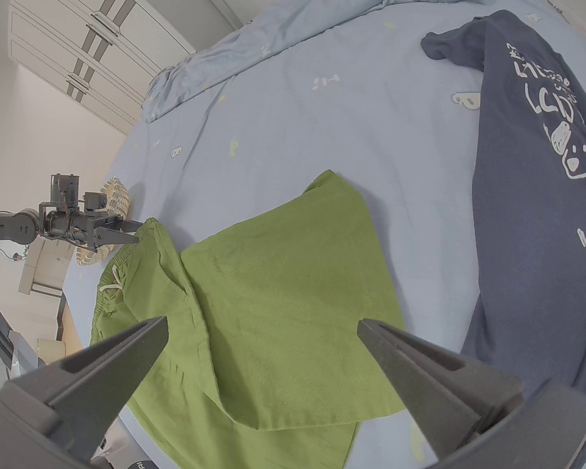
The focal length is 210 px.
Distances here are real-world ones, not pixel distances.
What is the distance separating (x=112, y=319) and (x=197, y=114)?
55.2 centimetres

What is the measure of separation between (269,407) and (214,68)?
0.822 m

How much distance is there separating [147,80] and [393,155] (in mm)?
1732

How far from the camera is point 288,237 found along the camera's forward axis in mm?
212

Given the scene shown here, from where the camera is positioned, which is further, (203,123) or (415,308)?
(203,123)

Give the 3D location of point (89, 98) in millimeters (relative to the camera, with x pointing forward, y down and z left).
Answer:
(1103, -1263, 1835)

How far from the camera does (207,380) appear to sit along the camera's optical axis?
183mm

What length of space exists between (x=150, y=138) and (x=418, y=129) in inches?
33.81

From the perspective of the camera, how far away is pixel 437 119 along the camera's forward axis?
203 millimetres

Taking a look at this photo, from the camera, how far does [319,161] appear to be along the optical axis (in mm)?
254

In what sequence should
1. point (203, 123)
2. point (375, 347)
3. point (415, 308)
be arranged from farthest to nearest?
point (203, 123) → point (415, 308) → point (375, 347)

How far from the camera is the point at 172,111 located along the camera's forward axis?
2.094ft

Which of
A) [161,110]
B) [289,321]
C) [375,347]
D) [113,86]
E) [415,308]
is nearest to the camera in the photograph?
[375,347]

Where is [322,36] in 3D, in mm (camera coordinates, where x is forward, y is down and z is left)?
(374, -465, -90)

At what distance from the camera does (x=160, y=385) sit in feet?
0.701

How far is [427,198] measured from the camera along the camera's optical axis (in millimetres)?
186

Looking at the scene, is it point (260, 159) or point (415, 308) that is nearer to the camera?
point (415, 308)

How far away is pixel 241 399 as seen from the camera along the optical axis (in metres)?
0.183

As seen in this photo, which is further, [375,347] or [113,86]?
[113,86]

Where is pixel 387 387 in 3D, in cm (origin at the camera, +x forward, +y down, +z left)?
(14.0, 12.0, -7.8)

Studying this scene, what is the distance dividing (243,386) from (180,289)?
144 mm

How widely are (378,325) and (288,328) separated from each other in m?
0.123

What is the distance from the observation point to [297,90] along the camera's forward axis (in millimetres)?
327
